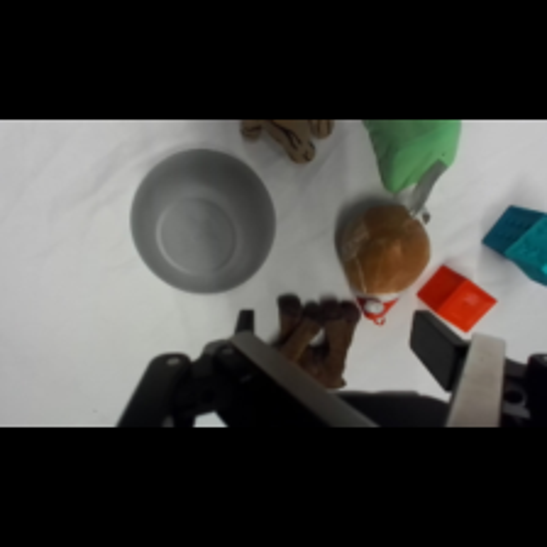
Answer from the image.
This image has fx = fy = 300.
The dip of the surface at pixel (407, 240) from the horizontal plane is 29°.
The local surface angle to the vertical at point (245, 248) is 59°.
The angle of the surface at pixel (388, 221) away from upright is 36°.
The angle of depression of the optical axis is 70°.
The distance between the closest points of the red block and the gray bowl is 21.2 cm.
